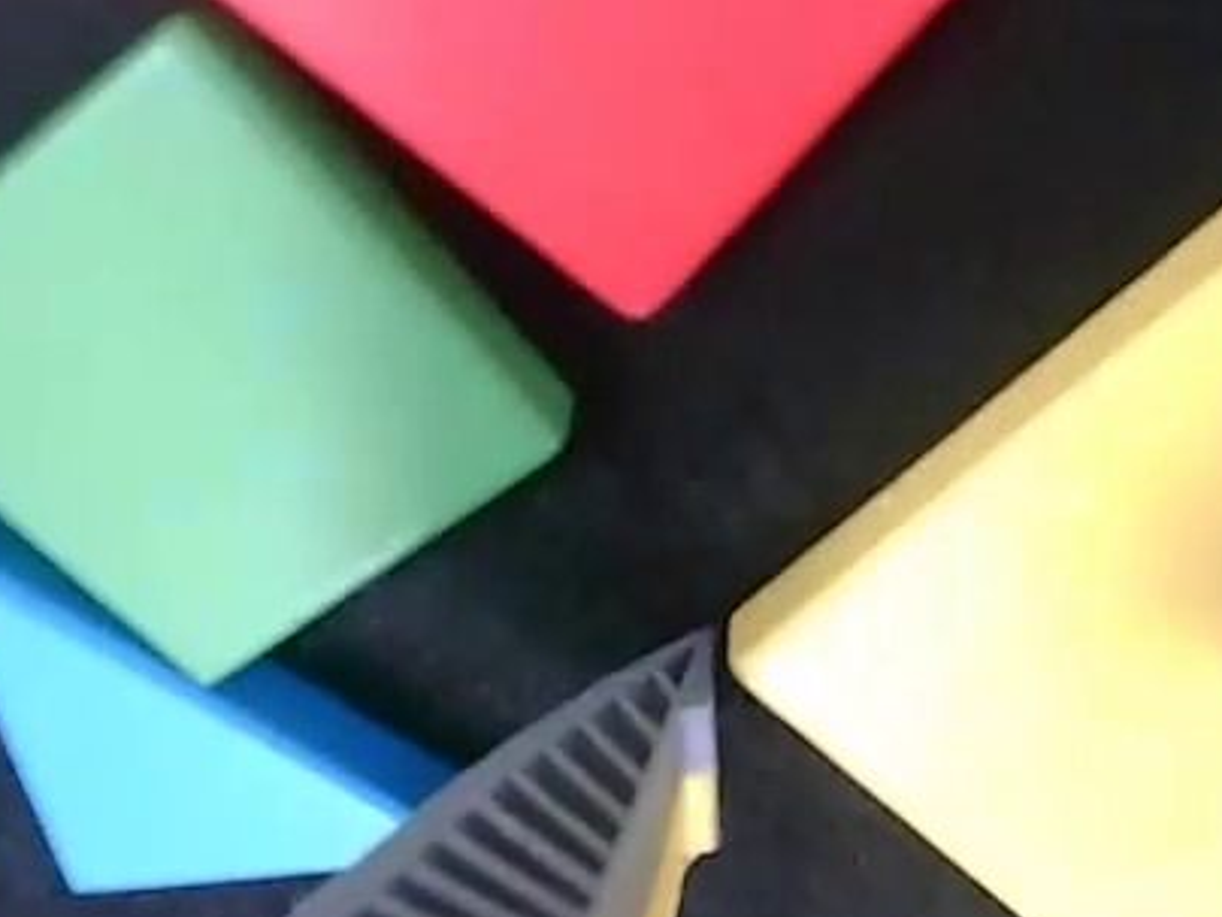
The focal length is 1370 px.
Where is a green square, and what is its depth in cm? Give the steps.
Location: (179, 340)
Opposite edges: (6, 157), (378, 571)
Apparent size = sqrt((378 - 6)**2 + (571 - 157)**2) = 557 px
Physical size ~ 3.7 cm
Depth = focal length * physical size / apparent size = 1370 * 3.7 / 557 = 9.1 cm
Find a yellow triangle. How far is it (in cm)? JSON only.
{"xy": [1066, 643], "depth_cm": 11.7}
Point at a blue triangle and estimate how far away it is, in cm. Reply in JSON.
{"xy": [158, 779], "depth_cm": 10.6}
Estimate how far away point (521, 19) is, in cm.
9.0
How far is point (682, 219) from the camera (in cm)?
9.6
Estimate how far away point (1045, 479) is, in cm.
11.0
